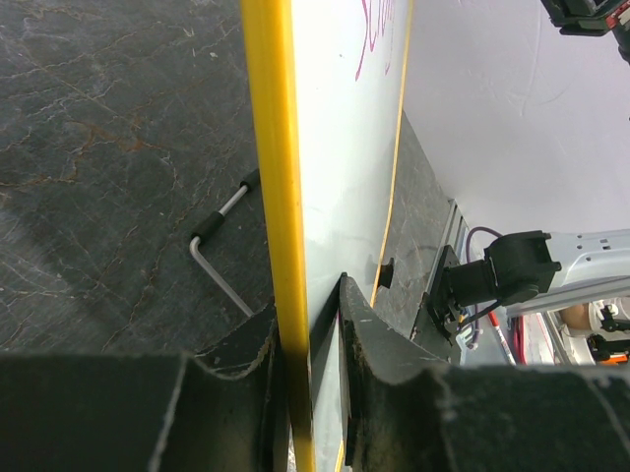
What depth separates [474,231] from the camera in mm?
861

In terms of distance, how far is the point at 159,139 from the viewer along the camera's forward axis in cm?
25.3

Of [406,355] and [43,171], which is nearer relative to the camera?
[406,355]

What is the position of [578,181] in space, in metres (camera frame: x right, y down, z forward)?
(0.504, -0.109, 0.749)

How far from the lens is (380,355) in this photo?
0.081 m

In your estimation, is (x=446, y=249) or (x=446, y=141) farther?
(x=446, y=141)

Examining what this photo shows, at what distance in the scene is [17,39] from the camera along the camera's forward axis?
0.654 feet

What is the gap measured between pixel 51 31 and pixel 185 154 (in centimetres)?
9.7

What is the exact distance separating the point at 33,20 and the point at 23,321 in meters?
0.165

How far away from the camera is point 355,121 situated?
0.131m

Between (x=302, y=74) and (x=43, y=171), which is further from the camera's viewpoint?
(x=43, y=171)

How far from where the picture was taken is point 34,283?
171 mm

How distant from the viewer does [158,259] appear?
0.735ft

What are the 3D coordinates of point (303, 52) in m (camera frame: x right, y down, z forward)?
(-0.003, -0.031, 0.065)

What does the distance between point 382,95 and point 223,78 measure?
0.186m

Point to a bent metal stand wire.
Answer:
(220, 281)

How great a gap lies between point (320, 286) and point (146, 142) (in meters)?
0.190

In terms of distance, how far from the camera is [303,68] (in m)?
0.067
